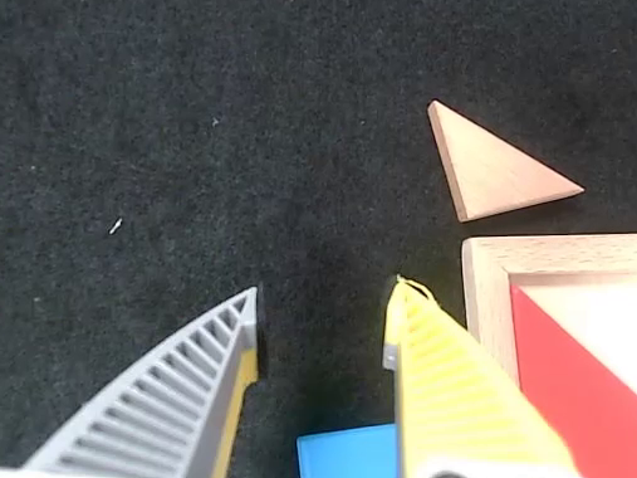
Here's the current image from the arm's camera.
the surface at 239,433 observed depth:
14.8 cm.
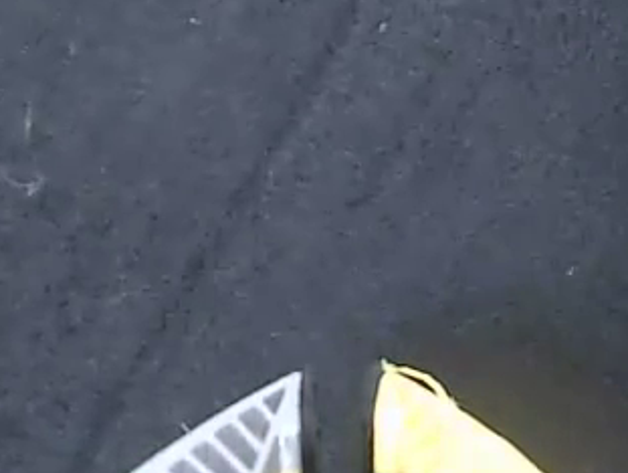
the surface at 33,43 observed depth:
14.5 cm.
